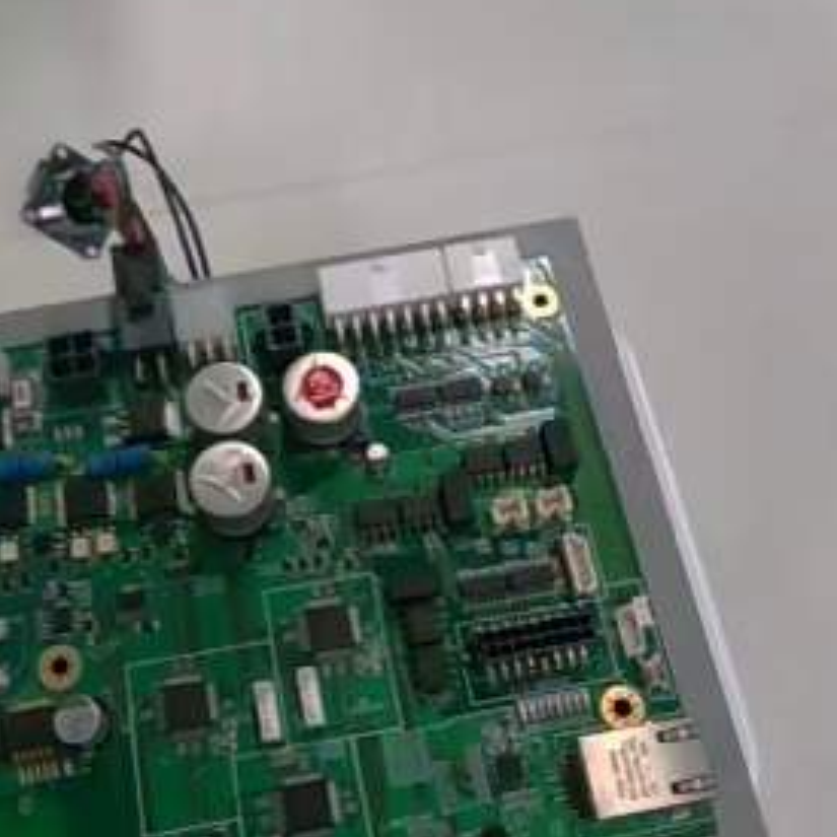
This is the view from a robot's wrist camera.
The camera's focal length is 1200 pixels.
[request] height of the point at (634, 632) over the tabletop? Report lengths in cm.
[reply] 14.5
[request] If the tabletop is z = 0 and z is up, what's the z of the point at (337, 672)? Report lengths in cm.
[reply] 14.3
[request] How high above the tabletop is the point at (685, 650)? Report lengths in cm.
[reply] 14.4
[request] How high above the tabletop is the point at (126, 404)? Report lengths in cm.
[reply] 14.7
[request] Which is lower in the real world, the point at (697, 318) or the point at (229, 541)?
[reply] point at (697, 318)
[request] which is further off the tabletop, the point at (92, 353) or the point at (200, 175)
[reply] point at (92, 353)
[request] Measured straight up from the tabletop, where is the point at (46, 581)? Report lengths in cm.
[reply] 14.3
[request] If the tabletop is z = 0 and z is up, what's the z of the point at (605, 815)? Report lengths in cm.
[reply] 15.6
